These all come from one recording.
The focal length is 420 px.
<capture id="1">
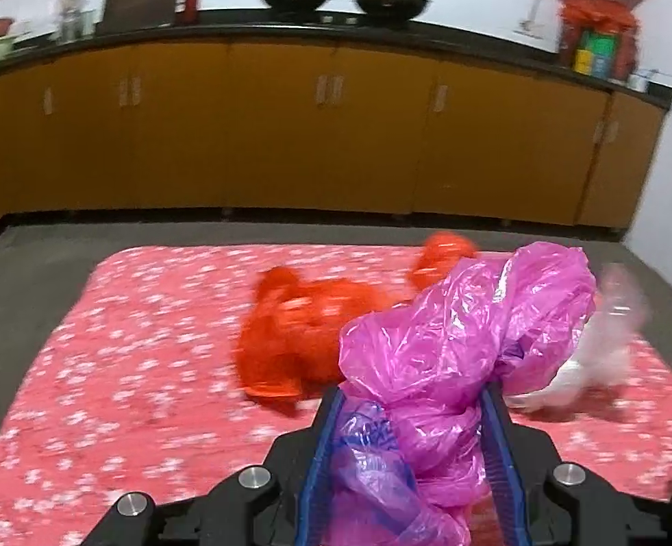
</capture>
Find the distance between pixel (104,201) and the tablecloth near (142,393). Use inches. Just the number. 63.2
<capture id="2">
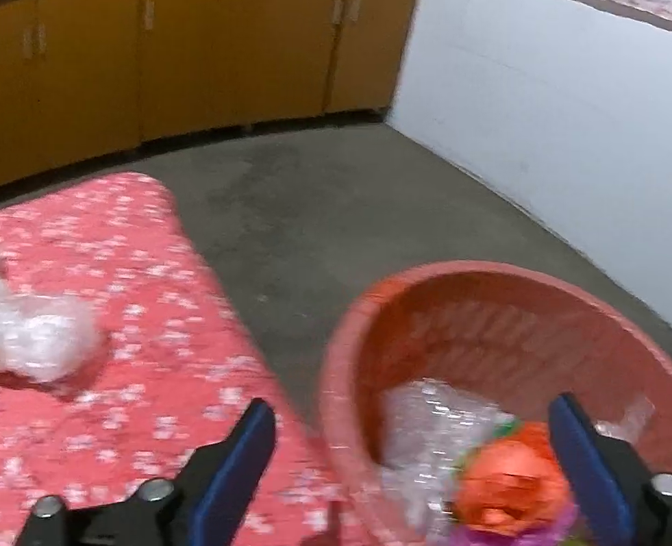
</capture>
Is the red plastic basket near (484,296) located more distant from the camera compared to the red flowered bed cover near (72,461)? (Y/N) Y.
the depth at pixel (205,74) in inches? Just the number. 54.0
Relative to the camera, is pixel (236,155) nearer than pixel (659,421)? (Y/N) N.
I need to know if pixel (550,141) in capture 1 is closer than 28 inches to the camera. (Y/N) N.
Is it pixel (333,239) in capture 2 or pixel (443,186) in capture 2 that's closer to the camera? pixel (333,239) in capture 2
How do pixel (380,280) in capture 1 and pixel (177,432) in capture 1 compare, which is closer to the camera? pixel (177,432) in capture 1
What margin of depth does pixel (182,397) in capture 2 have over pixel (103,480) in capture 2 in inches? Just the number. 1.6
